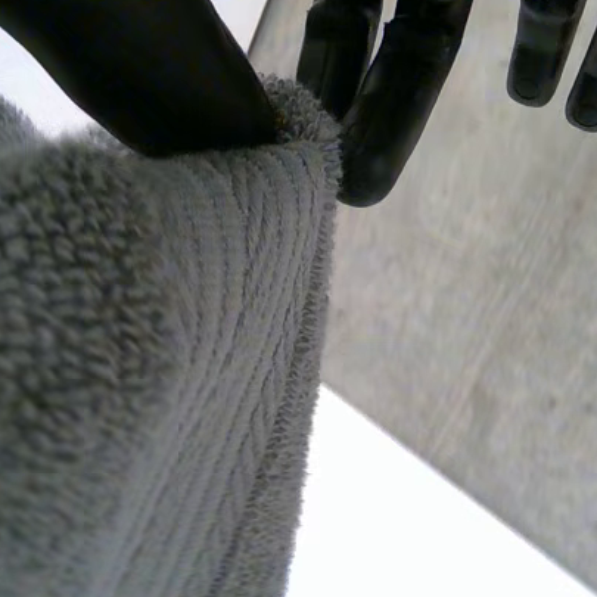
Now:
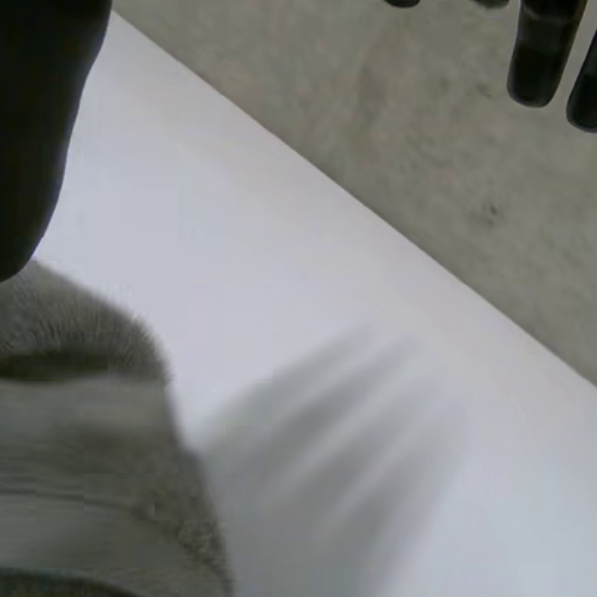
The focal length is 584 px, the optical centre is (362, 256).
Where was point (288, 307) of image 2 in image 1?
out of view
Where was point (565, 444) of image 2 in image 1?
out of view
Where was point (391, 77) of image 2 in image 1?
[501, 394]
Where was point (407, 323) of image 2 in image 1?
out of view
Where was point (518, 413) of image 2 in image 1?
out of view
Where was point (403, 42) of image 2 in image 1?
[509, 364]
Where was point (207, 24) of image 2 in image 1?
[332, 341]
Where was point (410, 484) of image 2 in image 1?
out of view
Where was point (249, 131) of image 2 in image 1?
[377, 444]
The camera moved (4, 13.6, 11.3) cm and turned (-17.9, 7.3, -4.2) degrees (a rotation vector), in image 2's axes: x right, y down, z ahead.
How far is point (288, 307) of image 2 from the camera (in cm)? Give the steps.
Same point in image 1: out of view, so can't triangulate
Depth ≈ 40.2 cm
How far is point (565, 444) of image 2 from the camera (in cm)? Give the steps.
Same point in image 1: out of view, so can't triangulate
Depth ≈ 44.7 cm
